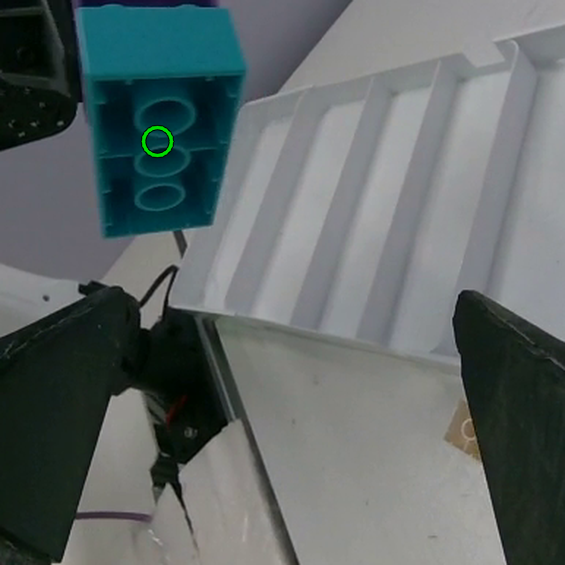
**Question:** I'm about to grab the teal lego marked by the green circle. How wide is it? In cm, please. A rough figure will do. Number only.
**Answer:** 3

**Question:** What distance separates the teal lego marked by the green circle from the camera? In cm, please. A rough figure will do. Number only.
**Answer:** 13

